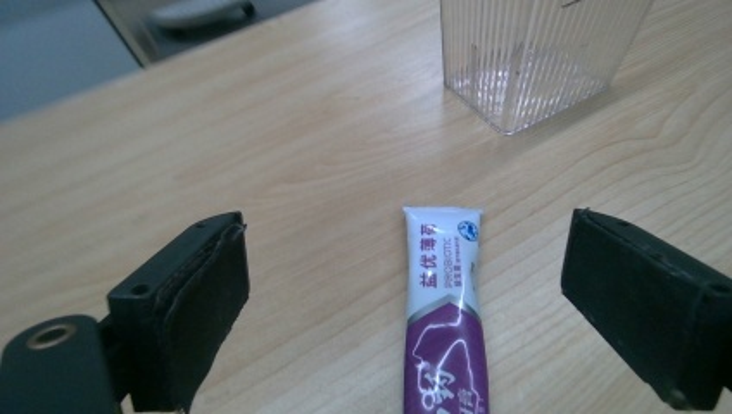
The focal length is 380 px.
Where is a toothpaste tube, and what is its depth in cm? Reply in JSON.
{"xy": [446, 370], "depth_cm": 16.0}
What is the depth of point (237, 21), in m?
1.69
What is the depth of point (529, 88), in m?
0.23
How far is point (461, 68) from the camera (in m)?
0.27
